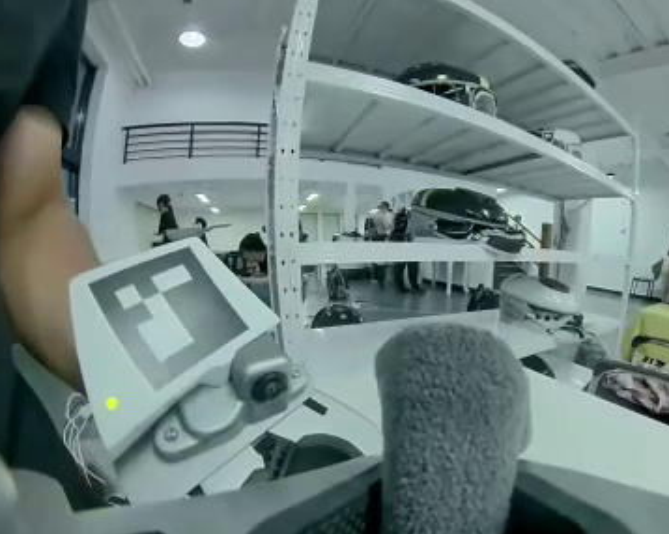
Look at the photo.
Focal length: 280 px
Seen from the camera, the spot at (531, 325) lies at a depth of 108.8 cm.
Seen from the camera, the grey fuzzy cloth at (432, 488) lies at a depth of 5.4 cm.
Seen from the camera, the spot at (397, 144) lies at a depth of 113.6 cm.
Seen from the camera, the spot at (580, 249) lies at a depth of 155.9 cm.
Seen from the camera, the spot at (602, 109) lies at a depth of 99.5 cm.
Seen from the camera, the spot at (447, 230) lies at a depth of 100.4 cm.
